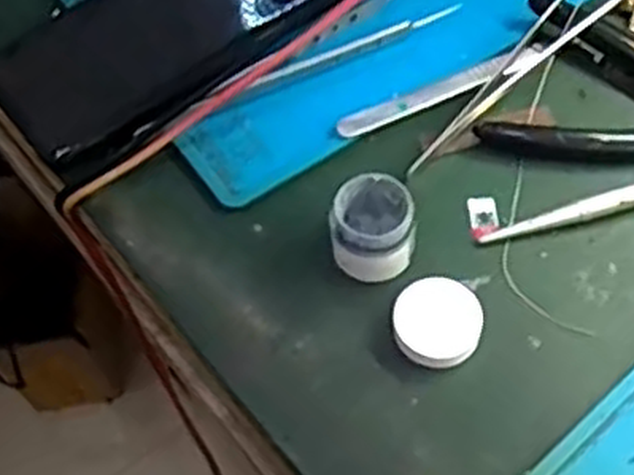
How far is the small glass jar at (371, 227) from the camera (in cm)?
33.4
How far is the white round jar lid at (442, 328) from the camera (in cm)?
32.3
